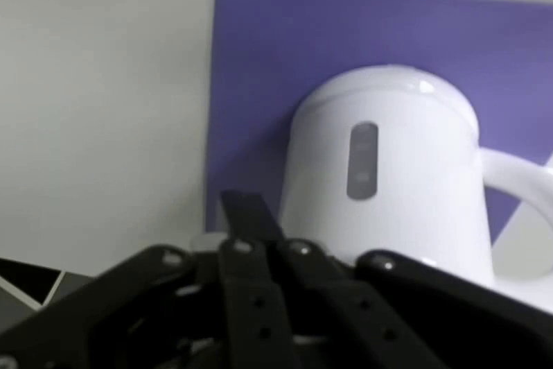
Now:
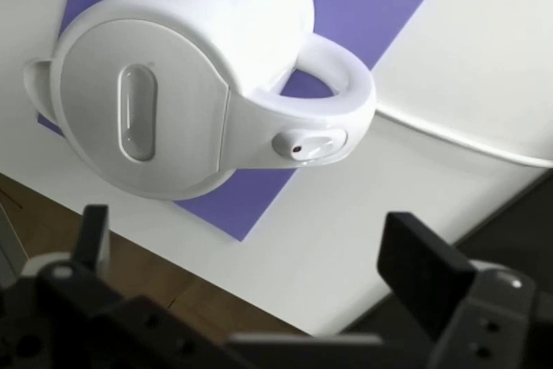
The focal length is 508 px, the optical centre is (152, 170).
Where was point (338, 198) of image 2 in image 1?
[552, 261]
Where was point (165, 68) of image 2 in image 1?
hidden
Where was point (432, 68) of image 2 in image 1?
out of view
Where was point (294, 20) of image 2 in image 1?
[473, 155]
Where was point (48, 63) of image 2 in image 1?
hidden
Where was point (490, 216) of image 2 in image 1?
out of view
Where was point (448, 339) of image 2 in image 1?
on the gripper
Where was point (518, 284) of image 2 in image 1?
on the gripper
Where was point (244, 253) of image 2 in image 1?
hidden
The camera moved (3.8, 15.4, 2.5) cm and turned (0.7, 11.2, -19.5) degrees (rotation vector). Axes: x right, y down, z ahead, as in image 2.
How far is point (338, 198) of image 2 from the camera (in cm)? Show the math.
In image 1: (552, 261)
Lens distortion: small
Corrected for the turn = (552, 261) rotated by (-0.7, -11.2, 19.5) degrees = (368, 356)
Parallax in y = 356 − 198 = 158 px
Pixels from centre = 356 − 170 = 186 px
Depth = (focal length × move down − pixels from centre × move ahead) / parallax = (508 × 15.4 − 186 × 2.5) / 158 = (7823.2 − 465) / 158 = 7358.2 / 158 = 46.6 cm
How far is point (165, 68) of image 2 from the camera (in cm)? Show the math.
In image 1: hidden, so can't triangulate
Depth ≈ 26.0 cm
